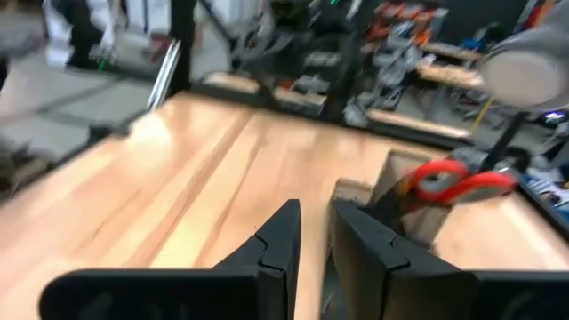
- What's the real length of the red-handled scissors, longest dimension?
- 74 millimeters
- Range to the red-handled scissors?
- 247 millimeters
